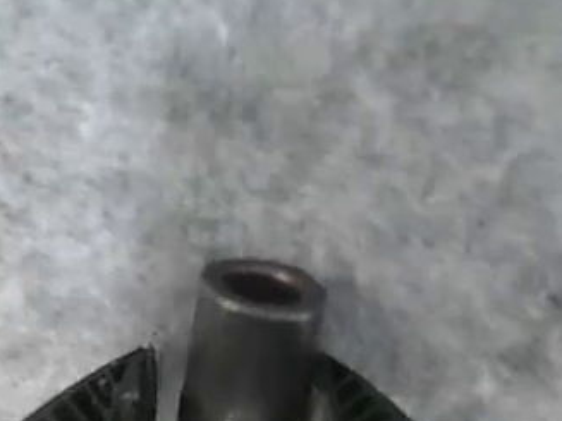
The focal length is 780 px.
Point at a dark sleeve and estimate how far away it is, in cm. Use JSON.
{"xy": [256, 341], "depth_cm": 10.7}
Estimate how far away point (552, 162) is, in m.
0.11
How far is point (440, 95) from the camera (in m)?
0.11
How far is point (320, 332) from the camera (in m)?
0.12
